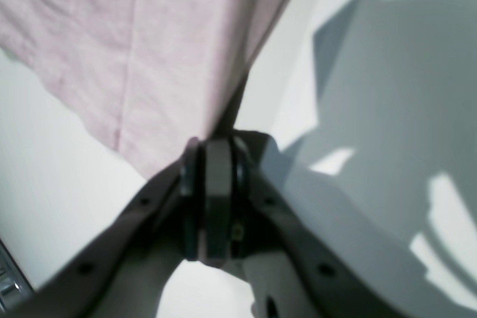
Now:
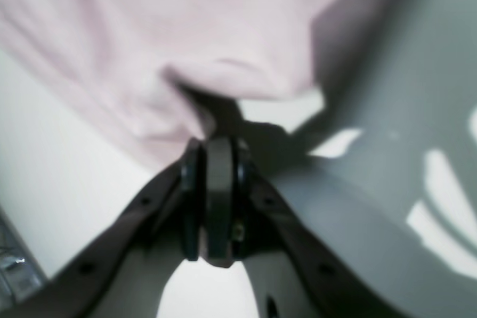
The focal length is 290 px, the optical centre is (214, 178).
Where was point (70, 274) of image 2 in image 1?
on the gripper
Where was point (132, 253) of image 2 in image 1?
on the gripper
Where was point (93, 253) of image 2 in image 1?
on the gripper
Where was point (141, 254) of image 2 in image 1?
on the gripper
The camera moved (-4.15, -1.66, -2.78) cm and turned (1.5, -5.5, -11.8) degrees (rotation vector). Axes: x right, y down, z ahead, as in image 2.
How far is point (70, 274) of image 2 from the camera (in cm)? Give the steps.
In image 1: it moves with the camera, so can't triangulate
Depth ≈ 6.2 cm
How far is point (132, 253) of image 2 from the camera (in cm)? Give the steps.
In image 1: it moves with the camera, so can't triangulate
Depth ≈ 7.0 cm
